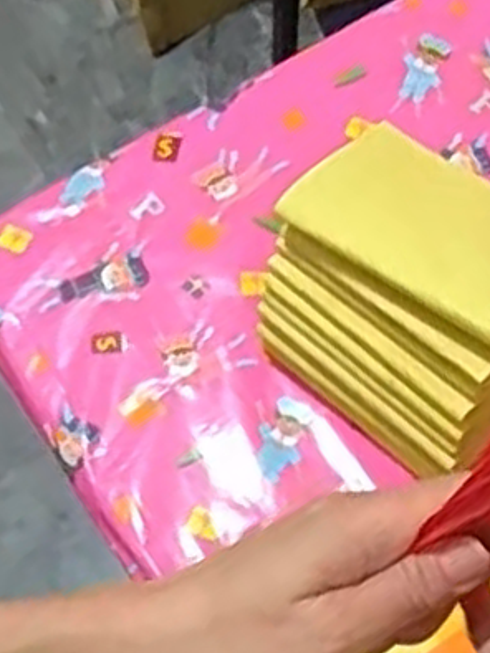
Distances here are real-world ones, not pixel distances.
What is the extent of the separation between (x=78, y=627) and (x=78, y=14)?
5.198 feet

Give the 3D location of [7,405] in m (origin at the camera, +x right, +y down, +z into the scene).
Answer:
(-0.326, 0.112, 1.581)

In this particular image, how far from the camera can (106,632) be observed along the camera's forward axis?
348 mm

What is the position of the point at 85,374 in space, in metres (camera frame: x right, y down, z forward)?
(-0.103, 0.032, 0.742)

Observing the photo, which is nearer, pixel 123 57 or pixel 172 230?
pixel 172 230

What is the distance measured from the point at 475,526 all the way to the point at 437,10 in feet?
1.94

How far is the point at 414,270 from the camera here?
2.021 ft

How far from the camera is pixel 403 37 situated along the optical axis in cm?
84.1

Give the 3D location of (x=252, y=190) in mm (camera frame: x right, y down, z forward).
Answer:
(6, -94, 799)

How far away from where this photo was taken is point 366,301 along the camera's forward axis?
0.64 metres

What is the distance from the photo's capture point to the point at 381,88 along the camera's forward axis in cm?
83.0

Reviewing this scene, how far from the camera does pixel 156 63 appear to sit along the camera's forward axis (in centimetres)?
176.6

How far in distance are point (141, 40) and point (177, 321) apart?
110.0 cm

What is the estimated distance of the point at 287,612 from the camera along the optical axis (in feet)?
1.10

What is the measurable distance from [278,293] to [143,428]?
127mm

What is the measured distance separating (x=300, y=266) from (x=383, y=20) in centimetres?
26.8

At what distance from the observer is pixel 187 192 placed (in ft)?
2.63

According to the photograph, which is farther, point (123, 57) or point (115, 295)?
point (123, 57)

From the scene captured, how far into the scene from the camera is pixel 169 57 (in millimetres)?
1757

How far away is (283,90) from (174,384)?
23.9cm
